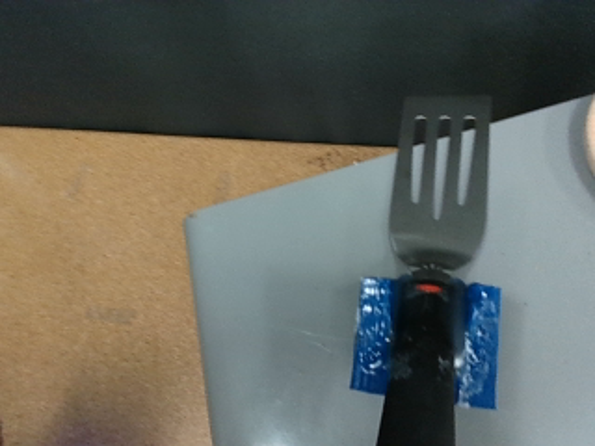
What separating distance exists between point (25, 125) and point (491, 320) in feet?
2.018

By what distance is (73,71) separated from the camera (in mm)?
538

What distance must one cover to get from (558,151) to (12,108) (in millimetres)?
572

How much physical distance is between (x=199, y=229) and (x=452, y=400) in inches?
5.96

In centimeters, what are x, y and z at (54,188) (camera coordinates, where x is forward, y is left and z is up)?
(62.0, 27.3, 3.6)

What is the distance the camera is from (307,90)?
514 millimetres

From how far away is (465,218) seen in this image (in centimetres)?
25.5

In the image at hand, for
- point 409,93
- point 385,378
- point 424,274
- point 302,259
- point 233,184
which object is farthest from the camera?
point 233,184

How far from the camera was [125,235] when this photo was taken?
0.581m

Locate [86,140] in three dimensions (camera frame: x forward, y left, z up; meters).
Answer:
(0.639, 0.246, 0.091)

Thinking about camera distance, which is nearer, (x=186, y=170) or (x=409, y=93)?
(x=409, y=93)

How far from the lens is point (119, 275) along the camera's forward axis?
0.563 meters

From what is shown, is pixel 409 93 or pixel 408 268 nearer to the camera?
pixel 408 268

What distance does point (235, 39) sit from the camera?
46.5cm

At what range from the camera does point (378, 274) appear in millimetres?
256

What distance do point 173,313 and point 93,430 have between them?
12.0 centimetres

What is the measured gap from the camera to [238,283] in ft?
0.879

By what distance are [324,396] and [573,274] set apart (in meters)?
0.117

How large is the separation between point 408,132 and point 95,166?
442mm

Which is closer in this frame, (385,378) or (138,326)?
(385,378)

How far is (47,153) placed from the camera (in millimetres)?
641

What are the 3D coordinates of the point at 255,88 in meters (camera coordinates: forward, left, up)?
(0.522, 0.047, 0.123)

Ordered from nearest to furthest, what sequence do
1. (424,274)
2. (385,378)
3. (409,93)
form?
(385,378) → (424,274) → (409,93)
